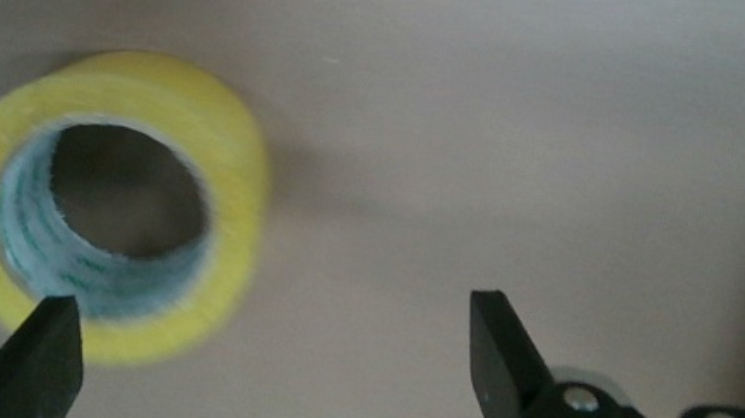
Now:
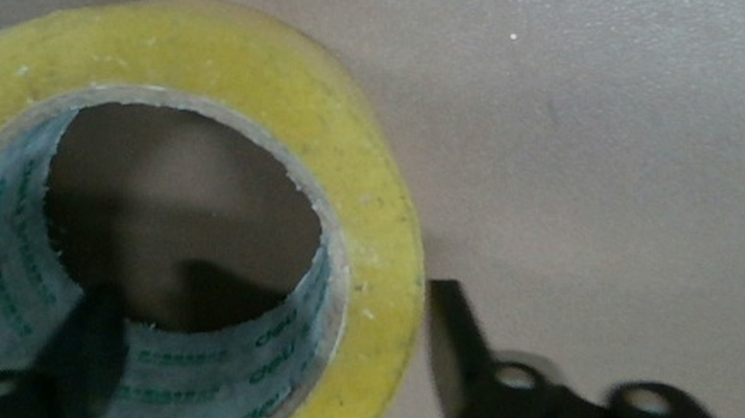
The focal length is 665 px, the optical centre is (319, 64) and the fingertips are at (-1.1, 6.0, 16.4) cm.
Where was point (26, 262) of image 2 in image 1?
[42, 221]
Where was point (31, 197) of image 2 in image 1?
[41, 180]
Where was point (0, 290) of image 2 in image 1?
[28, 237]
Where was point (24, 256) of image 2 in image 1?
[41, 217]
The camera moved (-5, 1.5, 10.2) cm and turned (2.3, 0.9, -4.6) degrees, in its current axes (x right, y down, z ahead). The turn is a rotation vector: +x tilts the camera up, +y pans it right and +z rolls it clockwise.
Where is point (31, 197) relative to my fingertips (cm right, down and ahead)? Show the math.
Match in image 1: (41, 180)
Lens distortion: small
With the camera's turn undone = (41, 180) rotated by (-2.3, -0.9, 4.6) degrees = (17, 185)
Shift in x = 17 - 31 = -14 px
Pixels from centre = 17 - 319 = -302 px
Depth = (focal length × move right - pixels from centre × move ahead) / shift = (665 × (-5) - (-302) × 10.2) / (-14) = (-3325 - (-3080.4)) / (-14) = -244.6 / (-14) = 17.5 cm
Right of the camera = (x - centre x) × depth / focal length = (31 - 319) × 17.5 / 665 = -7.6 cm
Down from the camera = (y - centre y) × depth / focal length = (197 - 64) × 17.5 / 665 = 3.5 cm
From the fingertips = (right, down, depth) - fingertips = (-7.6, 3.5, 17.5) - (-1.1, 6.0, 16.4) = (-6.5, -2.5, 1.1) cm
Would the fingertips close on that exact spot? no
